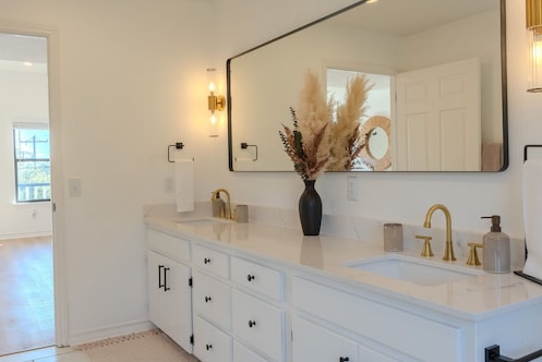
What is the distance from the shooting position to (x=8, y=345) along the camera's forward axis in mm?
3214

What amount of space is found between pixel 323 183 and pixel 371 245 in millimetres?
541

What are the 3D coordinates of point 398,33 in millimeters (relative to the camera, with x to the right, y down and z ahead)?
(581, -673, 2061)

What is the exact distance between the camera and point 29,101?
7856 millimetres

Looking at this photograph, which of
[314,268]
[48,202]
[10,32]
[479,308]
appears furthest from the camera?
[48,202]

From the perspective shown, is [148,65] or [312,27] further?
[148,65]

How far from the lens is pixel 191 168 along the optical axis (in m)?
3.52

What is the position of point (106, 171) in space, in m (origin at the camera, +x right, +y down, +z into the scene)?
(-1.19, -0.07, 3.32)

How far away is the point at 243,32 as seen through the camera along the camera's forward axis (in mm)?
3315

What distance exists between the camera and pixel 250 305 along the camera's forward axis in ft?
7.01

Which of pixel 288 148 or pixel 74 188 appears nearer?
pixel 288 148

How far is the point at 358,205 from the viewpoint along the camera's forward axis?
2.36 meters

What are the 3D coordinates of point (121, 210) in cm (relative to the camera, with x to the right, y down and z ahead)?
(-110, 22, 339)

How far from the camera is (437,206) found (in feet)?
5.92

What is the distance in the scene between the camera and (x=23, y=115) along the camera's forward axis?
7808 mm

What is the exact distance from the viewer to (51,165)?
123 inches

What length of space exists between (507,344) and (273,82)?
2.16 metres

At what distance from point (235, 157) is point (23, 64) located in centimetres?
557

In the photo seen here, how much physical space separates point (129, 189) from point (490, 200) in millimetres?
2522

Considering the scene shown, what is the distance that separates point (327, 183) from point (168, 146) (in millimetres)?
1511

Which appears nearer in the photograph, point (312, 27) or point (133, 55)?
point (312, 27)

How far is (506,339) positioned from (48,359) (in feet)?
9.16

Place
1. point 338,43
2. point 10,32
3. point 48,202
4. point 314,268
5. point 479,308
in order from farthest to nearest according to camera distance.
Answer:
point 48,202 → point 10,32 → point 338,43 → point 314,268 → point 479,308
